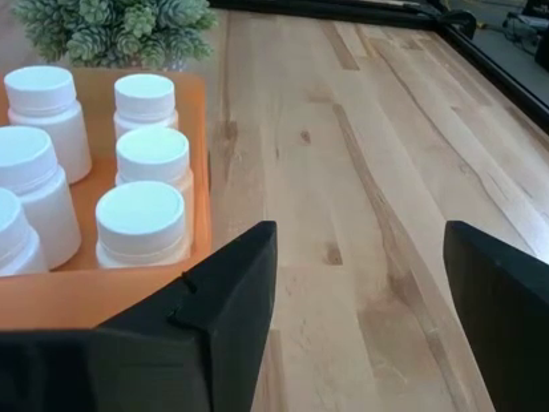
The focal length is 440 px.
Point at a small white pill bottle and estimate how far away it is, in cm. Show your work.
Location: (144, 91)
Opposite edges: (116, 108), (174, 100)
Apparent span = sqrt((174 - 116)^2 + (108 - 100)^2) = 59 px
Physical span ≈ 3.1 cm
Depth = focal length * physical span / apparent span = 440 * 3.1 / 59 = 23.1 cm
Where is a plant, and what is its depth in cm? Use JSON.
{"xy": [112, 11], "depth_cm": 31.3}
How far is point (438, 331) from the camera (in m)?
0.245
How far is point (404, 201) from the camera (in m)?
0.340
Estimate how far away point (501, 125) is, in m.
0.482
